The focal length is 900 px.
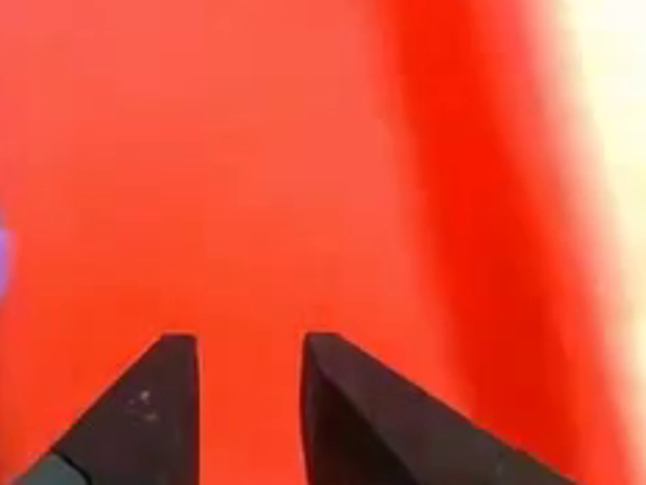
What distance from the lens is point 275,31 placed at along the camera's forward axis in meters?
0.156

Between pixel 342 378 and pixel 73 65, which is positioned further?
pixel 73 65

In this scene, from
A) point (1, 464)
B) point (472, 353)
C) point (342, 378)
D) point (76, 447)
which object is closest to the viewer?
point (76, 447)

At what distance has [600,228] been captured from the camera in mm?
175

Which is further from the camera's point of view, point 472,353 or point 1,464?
point 472,353

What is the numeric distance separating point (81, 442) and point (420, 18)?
0.358 ft

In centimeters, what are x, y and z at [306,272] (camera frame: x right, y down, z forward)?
(-0.4, 0.5, 15.9)

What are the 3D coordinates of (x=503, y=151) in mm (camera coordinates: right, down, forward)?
(29, -15, 158)

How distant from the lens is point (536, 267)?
159mm

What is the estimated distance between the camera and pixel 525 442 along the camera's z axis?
16.8cm

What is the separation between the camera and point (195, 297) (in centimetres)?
15.4

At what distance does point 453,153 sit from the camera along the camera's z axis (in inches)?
6.37

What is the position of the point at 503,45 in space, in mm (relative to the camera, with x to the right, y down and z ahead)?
(29, -32, 154)

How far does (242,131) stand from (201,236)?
2.0 centimetres

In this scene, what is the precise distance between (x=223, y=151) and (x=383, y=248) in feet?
0.109

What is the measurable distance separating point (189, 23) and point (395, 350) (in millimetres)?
68

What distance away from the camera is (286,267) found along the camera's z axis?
15.8 centimetres

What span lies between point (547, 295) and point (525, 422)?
0.025 m

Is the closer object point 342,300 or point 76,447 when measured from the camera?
point 76,447

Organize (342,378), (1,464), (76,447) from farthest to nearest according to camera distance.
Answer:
(1,464), (342,378), (76,447)

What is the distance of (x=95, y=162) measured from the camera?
0.149 metres

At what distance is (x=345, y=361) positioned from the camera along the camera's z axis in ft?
0.321
